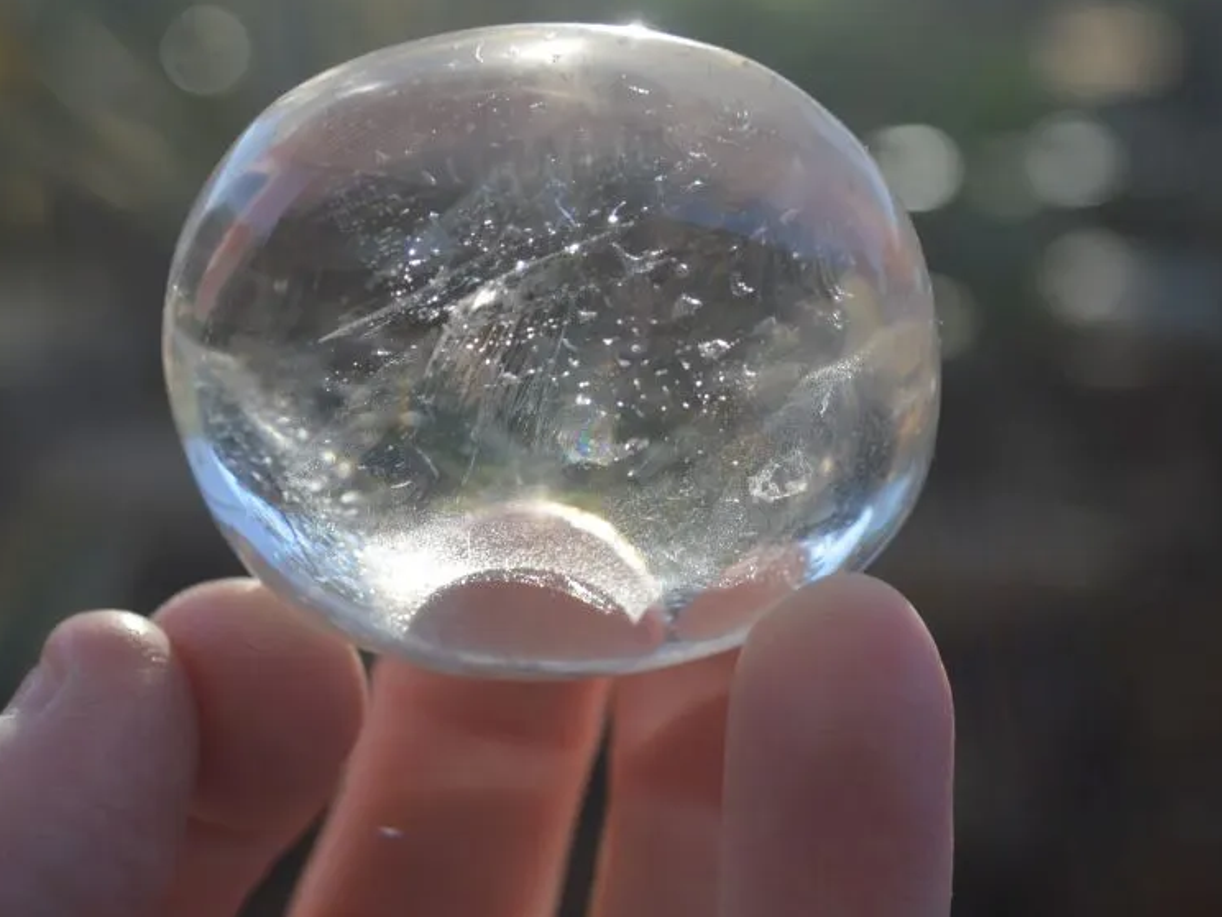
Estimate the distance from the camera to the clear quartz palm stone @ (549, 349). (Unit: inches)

Depth: 7.9 inches.

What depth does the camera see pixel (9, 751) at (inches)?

7.6 inches or so.

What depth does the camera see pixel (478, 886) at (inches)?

It's about 9.1 inches away.

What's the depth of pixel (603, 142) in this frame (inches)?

Approximately 8.0 inches.

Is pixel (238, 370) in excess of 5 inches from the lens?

yes

